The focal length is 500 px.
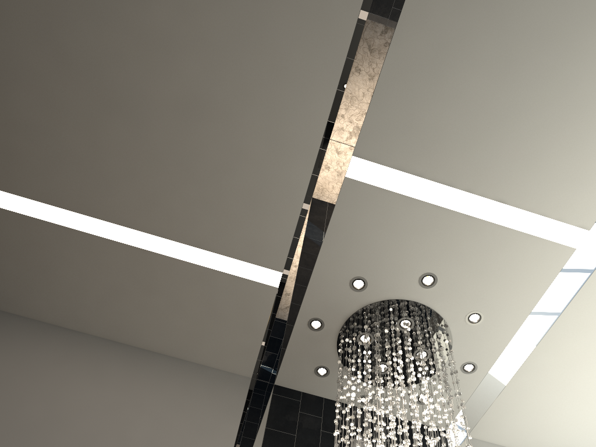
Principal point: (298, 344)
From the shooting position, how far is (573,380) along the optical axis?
5826 mm

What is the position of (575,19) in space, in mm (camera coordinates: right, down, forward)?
(2047, -2396, 3704)

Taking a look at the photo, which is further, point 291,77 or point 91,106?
point 91,106

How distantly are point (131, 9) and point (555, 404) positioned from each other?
5.97m

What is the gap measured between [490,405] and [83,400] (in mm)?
4768

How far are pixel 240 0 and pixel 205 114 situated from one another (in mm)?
913

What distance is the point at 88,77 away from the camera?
4.30 meters

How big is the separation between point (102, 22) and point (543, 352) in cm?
533

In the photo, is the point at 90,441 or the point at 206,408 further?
the point at 206,408

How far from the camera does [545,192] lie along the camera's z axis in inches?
178

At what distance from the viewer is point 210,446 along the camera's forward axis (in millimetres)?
5407

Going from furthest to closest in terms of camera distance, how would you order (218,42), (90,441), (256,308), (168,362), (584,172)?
(168,362), (256,308), (90,441), (584,172), (218,42)

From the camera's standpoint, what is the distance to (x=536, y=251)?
16.0 feet

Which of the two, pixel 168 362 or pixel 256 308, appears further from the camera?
pixel 168 362

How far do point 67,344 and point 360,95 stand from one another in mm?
4234

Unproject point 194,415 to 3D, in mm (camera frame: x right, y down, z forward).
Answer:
(-1171, 803, 5657)

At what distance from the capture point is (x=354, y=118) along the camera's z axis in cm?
429

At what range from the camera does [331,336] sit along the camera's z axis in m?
5.79

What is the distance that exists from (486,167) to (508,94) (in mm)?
590

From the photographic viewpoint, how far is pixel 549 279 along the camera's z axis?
16.6 ft

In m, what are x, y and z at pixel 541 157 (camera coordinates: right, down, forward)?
(2.10, -1.61, 4.33)

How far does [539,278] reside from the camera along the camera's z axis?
5055 millimetres

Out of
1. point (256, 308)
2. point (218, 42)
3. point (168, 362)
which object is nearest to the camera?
point (218, 42)
